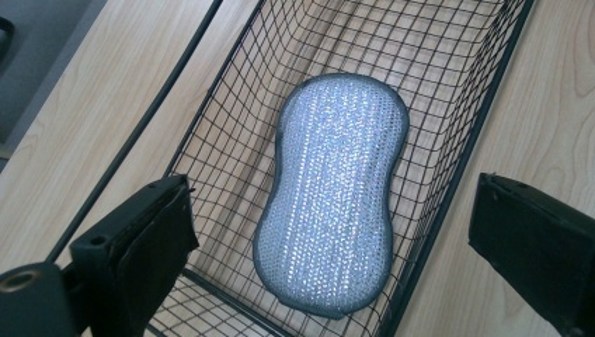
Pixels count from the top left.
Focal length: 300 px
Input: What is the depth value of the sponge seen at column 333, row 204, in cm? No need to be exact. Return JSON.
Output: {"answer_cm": 21}
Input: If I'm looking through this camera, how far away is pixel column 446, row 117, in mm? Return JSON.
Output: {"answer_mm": 220}
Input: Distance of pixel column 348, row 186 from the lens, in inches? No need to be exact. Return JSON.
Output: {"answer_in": 8}
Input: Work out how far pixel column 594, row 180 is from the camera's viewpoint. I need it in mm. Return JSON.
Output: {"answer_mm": 190}
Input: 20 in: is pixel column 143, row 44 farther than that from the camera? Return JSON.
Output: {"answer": false}
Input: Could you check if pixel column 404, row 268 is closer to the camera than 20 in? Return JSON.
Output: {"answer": true}
